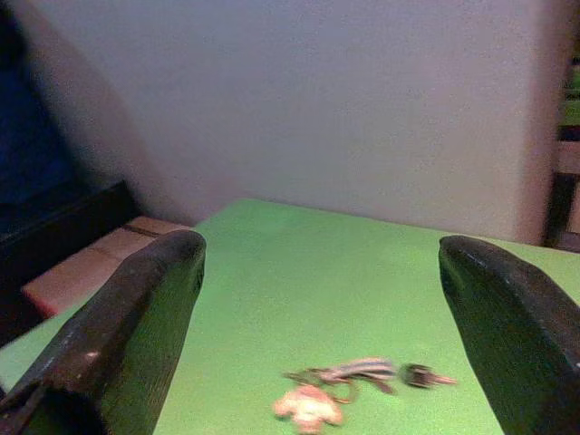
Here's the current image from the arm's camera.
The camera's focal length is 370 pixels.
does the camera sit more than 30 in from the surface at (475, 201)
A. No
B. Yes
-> A
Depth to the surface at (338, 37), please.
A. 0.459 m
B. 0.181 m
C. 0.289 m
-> A
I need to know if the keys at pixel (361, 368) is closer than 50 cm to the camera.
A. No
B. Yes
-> B
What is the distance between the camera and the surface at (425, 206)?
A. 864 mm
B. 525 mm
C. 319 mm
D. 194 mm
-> B
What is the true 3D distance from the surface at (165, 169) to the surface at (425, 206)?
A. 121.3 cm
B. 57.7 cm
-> B
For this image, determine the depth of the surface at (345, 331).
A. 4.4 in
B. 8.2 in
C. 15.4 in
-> C
